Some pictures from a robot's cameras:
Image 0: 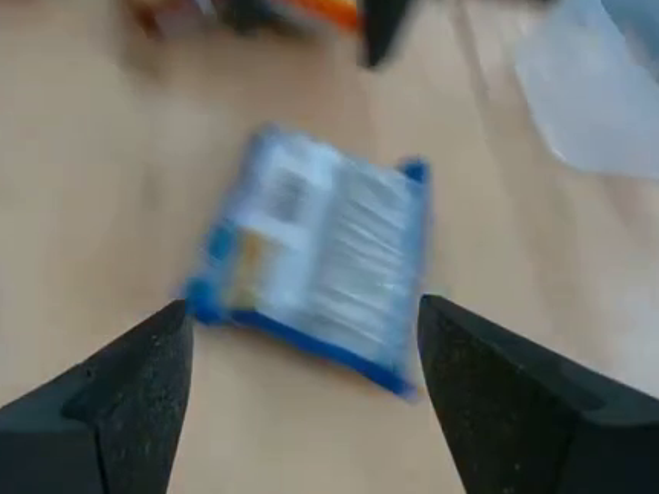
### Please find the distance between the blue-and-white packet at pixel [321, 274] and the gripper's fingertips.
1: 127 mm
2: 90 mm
1

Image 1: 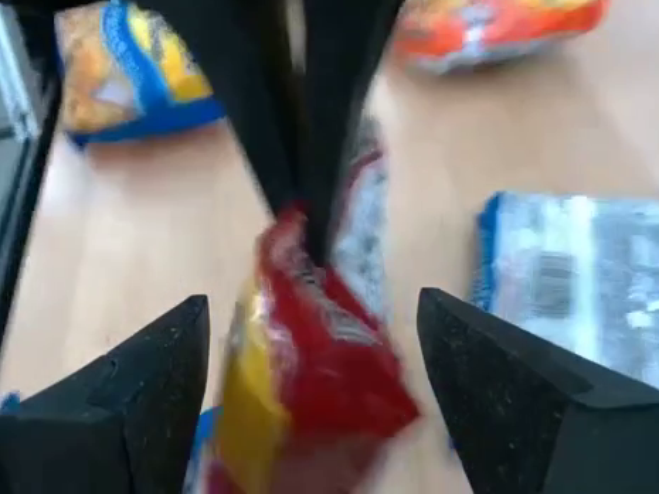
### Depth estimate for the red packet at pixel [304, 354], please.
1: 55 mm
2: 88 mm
2

